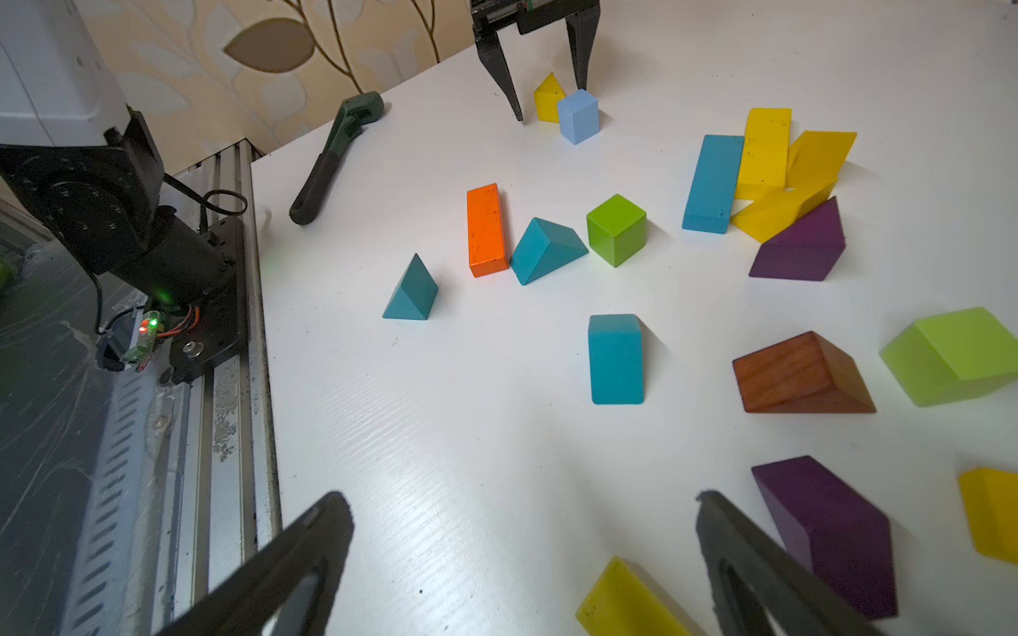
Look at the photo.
the pale-blue cube width across (m)	0.038
the yellow wedge camera depth (m)	0.366
